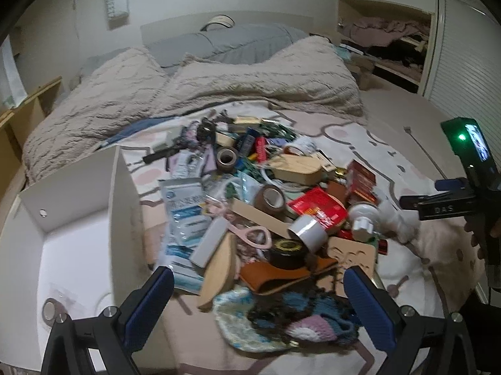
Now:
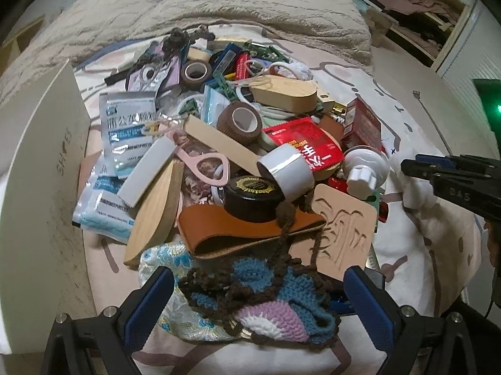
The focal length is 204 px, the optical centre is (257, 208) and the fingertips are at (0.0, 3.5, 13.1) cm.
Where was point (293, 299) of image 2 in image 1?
[323, 313]
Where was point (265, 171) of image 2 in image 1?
[293, 235]
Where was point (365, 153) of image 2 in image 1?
[362, 208]
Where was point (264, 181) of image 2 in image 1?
[293, 241]
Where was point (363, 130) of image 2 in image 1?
[360, 187]
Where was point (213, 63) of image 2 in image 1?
[238, 147]
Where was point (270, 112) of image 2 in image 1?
[289, 187]
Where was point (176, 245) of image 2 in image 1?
[240, 290]
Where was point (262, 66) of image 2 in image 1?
[276, 146]
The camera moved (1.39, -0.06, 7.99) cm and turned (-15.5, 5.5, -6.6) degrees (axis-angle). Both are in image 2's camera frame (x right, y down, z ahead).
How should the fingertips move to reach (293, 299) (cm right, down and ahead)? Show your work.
Match in image 1: (323, 313)
Lens distortion: too large to triangulate
Estimated depth ≈ 11.8 cm
Right of the camera ≈ 2.3 cm
Down from the camera ≈ 5.7 cm
From the fingertips = (right, down, depth) - fingertips = (2.3, 5.7, 11.8) - (0.0, 3.5, 13.1) = (2.3, 2.2, -1.3) cm
Between the fingers? maybe
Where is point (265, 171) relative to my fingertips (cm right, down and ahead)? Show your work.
Match in image 1: (293, 235)
Lens distortion: too large to triangulate
Estimated depth ≈ 15.1 cm
Right of the camera = (x - centre x) * depth / focal length = (265 - 257) * 15.1 / 204 = 0.6 cm
Down from the camera = (y - centre y) * depth / focal length = (171 - 208) * 15.1 / 204 = -2.7 cm
From the fingertips = (right, down, depth) - fingertips = (0.6, -2.7, 15.1) - (0.0, 3.5, 13.1) = (0.6, -6.2, 2.0) cm
Between the fingers? no
